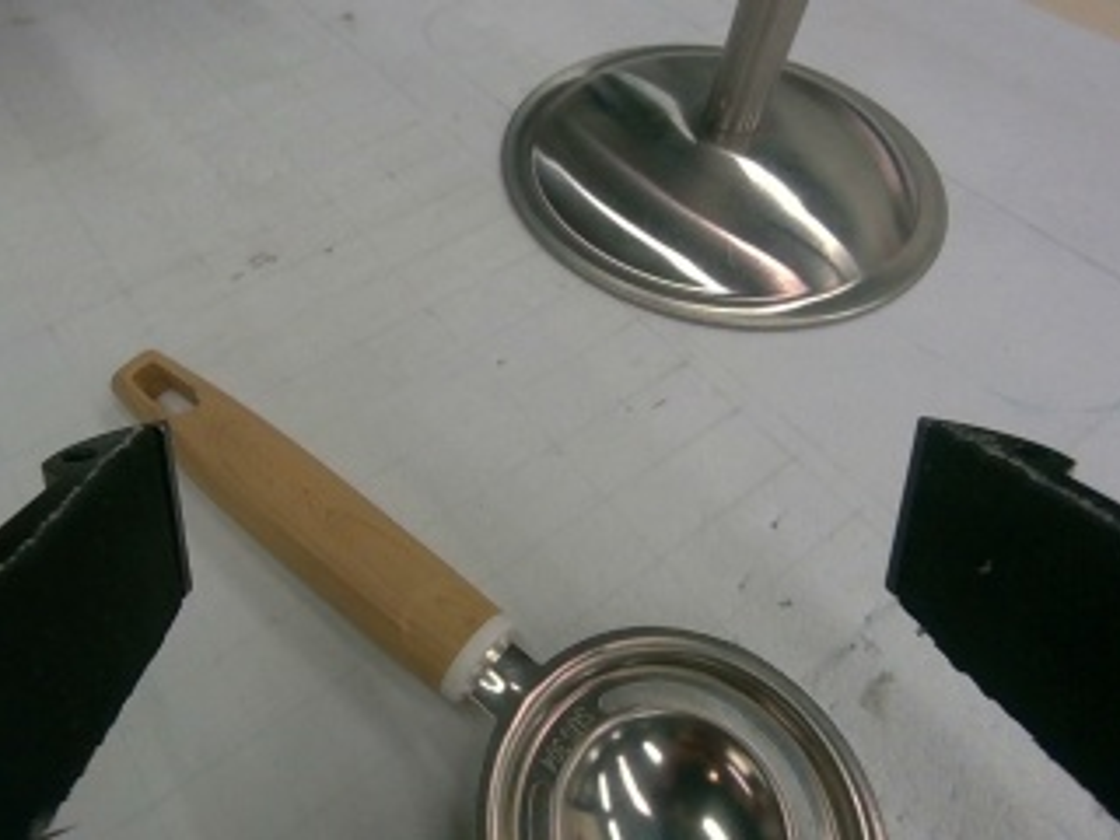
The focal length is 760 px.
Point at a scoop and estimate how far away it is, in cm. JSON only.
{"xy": [659, 740], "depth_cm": 14.9}
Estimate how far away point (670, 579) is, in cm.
17.7
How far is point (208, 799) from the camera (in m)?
0.152
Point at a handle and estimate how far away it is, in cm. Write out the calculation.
Position in the image: (334, 537)
Opposite edges: (276, 552), (338, 477)
Apparent size = sqrt((338 - 276)^2 + (552 - 477)^2) = 97 px
True size: about 2.1 cm
Distance = focal length * true size / apparent size = 760 * 2.1 / 97 = 16.5 cm
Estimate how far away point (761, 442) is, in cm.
19.9
